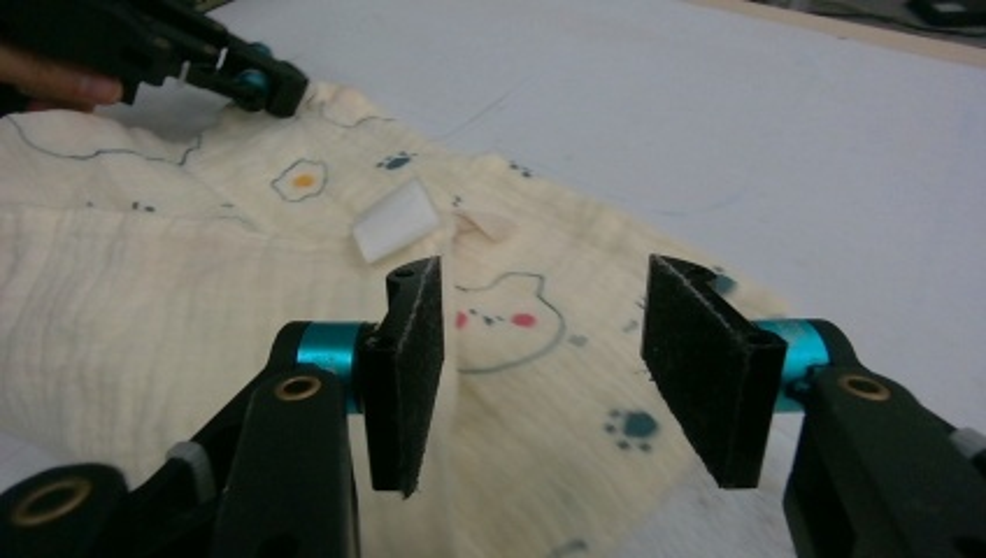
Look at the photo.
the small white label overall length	3.3 centimeters
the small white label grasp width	2.1 centimeters
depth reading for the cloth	17.6 centimeters
